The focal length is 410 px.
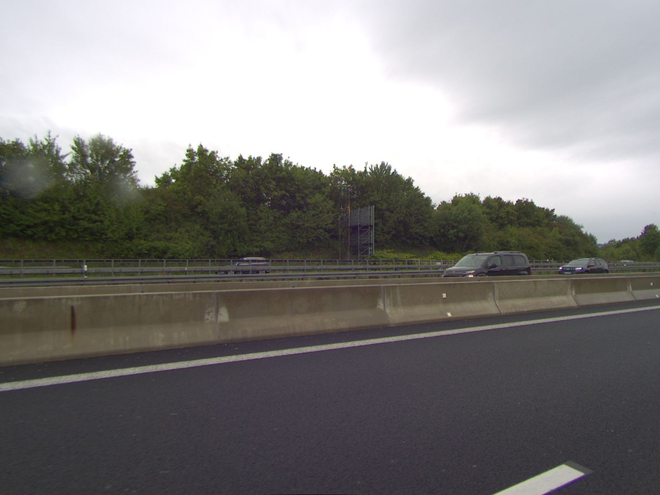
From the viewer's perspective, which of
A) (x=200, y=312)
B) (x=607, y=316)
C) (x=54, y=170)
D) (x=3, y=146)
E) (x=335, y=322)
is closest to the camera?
(x=200, y=312)

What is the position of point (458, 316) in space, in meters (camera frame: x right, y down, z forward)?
(2.88, 1.49, 9.23)

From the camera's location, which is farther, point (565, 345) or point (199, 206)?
point (199, 206)

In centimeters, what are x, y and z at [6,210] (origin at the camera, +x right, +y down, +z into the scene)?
(-2866, -320, 3508)

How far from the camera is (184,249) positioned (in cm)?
4091

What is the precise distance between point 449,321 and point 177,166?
5233cm

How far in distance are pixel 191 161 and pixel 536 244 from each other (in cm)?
6095

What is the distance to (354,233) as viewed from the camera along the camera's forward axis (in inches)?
2037

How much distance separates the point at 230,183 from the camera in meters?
48.1

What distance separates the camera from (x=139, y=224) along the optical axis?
40.4 meters

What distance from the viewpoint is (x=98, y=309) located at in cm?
566

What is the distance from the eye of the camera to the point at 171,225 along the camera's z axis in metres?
42.6

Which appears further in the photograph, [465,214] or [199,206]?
[465,214]

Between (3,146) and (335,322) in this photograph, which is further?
(3,146)

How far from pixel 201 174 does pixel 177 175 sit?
5831 millimetres

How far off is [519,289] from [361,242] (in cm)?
3894

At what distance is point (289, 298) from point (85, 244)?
38.1 meters

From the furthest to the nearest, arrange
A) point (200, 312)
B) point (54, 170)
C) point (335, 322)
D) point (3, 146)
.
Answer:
point (54, 170) → point (3, 146) → point (335, 322) → point (200, 312)

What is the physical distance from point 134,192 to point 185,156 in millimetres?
7918

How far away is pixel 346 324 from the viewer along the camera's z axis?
7750 millimetres

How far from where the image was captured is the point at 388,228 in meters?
59.7

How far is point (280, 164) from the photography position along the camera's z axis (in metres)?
51.7

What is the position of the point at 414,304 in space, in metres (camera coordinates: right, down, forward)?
(1.83, 1.18, 8.89)
